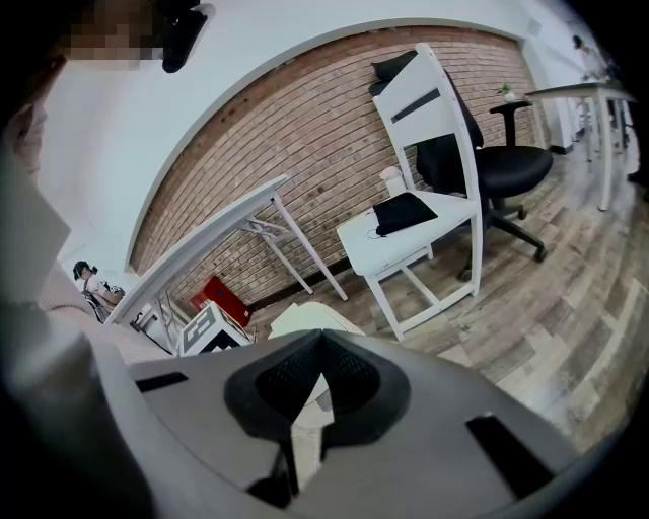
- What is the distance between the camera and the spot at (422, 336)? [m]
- 0.502 metres
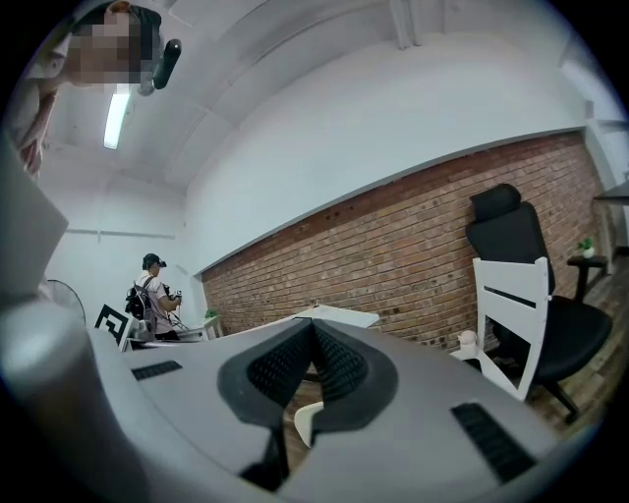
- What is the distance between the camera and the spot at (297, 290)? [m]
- 1.198 metres
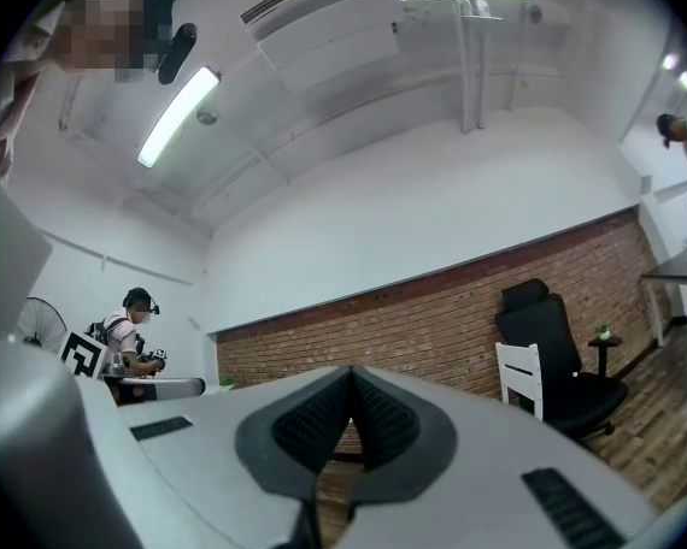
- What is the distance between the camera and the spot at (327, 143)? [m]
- 1.807 metres
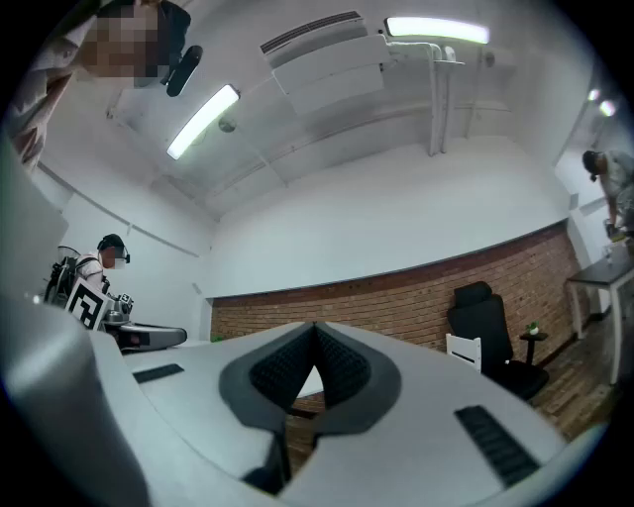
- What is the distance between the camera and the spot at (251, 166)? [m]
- 1.965 metres
